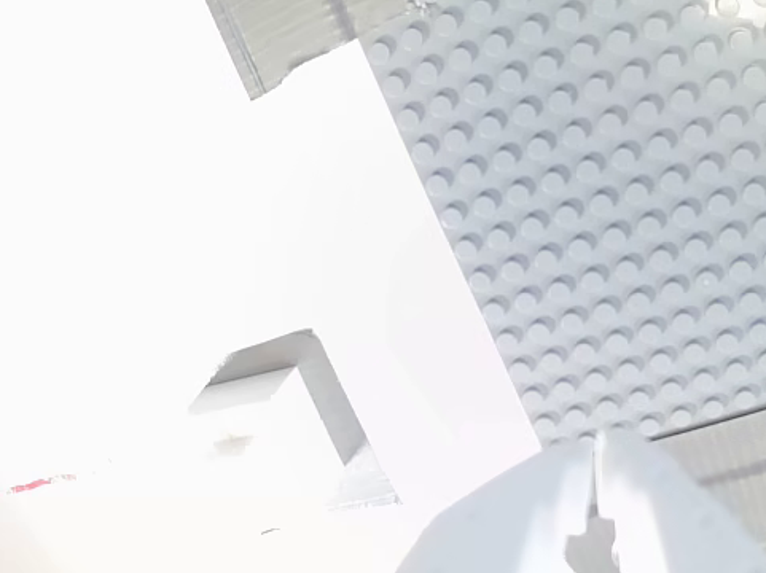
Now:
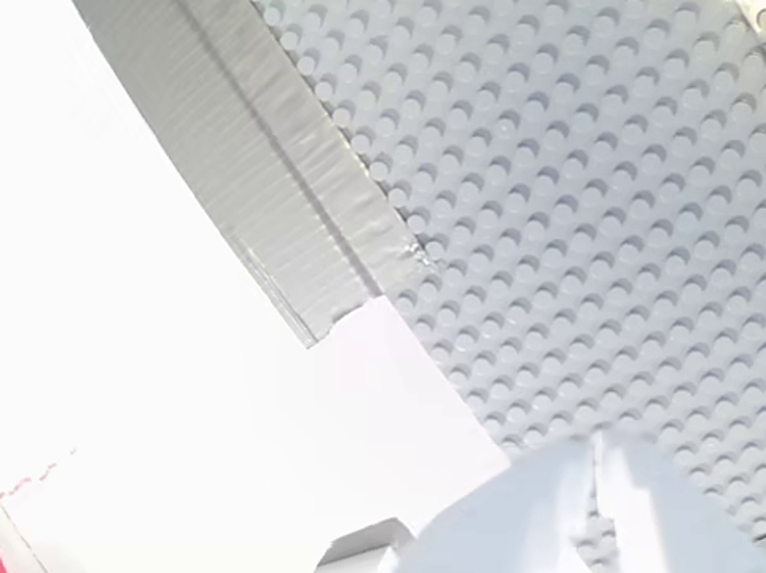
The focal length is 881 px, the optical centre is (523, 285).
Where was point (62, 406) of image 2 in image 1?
out of view
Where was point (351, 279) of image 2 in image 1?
[323, 18]
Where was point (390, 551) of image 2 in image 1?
[296, 373]
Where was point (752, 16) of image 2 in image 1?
out of view
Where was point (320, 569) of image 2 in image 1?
[209, 389]
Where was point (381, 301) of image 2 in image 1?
[352, 47]
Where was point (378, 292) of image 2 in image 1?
[351, 35]
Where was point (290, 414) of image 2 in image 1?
[213, 183]
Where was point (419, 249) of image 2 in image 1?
out of view
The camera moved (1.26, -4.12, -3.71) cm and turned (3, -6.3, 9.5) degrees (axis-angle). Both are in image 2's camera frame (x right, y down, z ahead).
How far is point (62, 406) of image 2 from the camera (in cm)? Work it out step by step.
Match in image 1: out of view, so can't triangulate
Depth ≈ 26.7 cm
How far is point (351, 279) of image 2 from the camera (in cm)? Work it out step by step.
Match in image 1: (323, 18)
Lens distortion: too large to triangulate
Depth ≈ 22.3 cm
